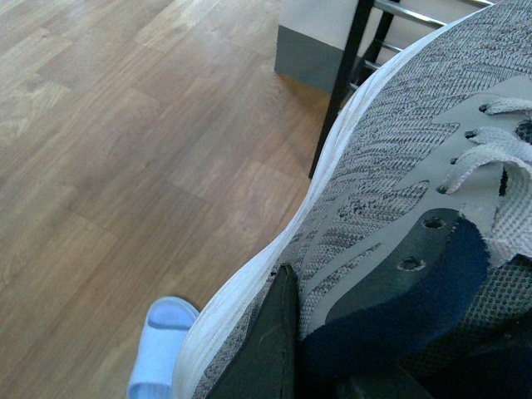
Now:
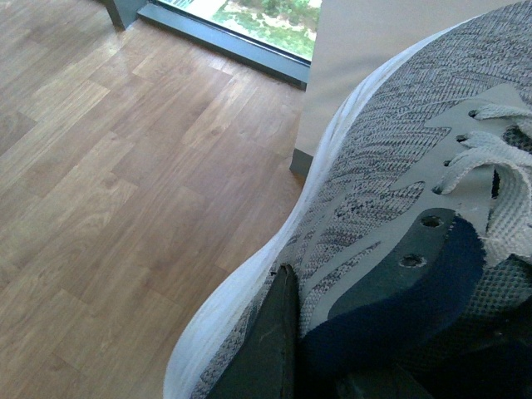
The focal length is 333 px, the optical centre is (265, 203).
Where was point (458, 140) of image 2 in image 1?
moved
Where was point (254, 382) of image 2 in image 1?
on the gripper
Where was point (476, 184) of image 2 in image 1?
moved
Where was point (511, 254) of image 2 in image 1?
on the gripper
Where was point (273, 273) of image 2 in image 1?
on the gripper
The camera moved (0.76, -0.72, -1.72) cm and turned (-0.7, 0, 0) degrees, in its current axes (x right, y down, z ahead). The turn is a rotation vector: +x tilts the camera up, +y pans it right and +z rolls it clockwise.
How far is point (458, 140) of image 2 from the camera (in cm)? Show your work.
In image 1: it moved, so can't triangulate
Estimated depth ≈ 9.4 cm
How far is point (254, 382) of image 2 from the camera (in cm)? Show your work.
In image 1: it moves with the camera, so can't triangulate
Estimated depth ≈ 5.8 cm
